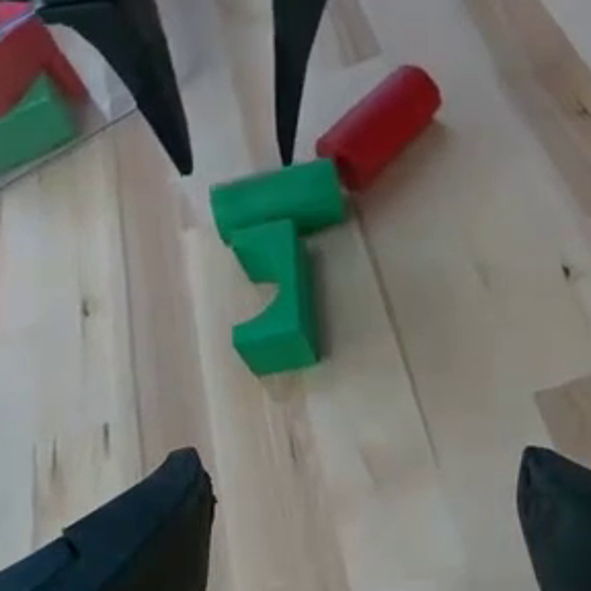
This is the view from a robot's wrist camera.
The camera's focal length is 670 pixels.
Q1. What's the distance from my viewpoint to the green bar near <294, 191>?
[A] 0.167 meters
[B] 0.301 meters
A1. B

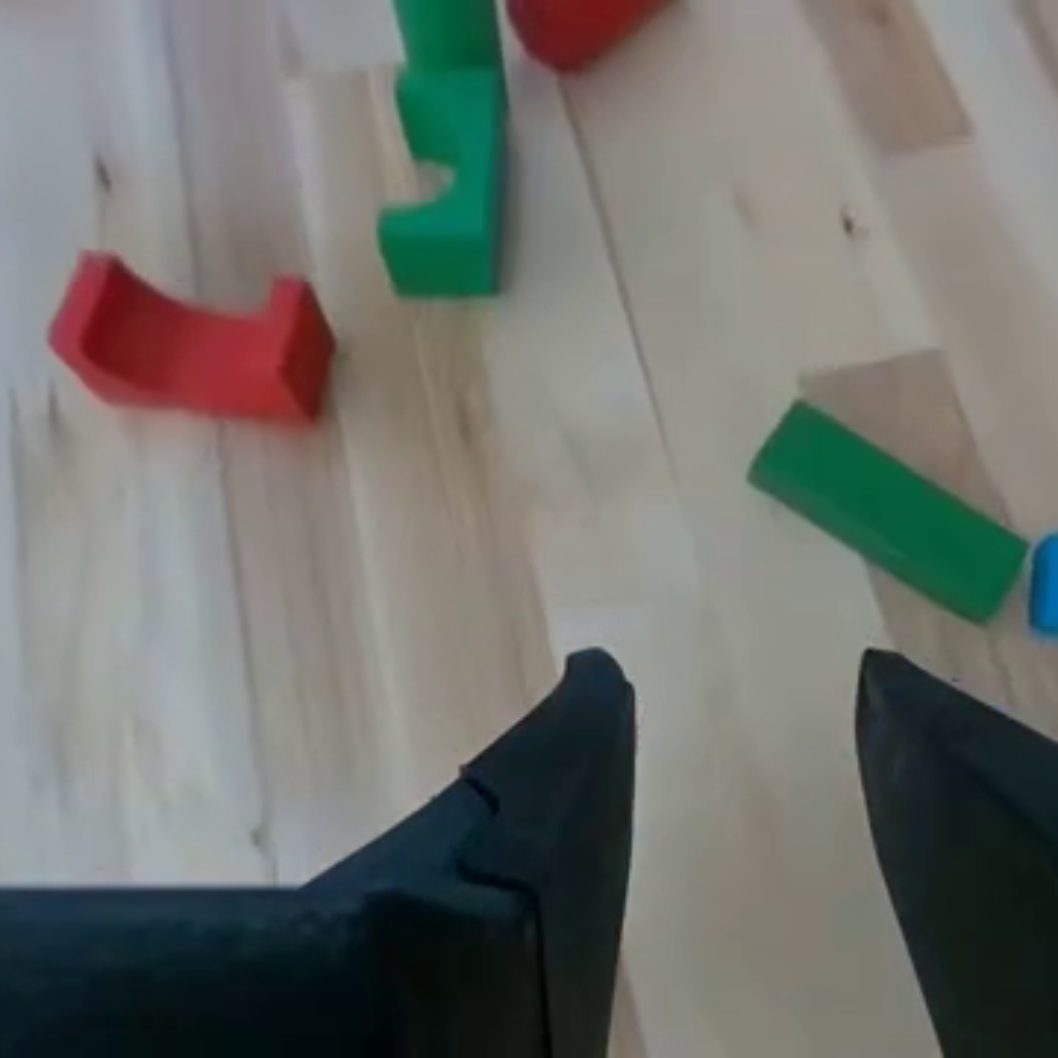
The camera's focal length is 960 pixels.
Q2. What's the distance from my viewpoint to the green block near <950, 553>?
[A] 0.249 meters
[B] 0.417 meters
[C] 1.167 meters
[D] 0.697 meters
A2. A

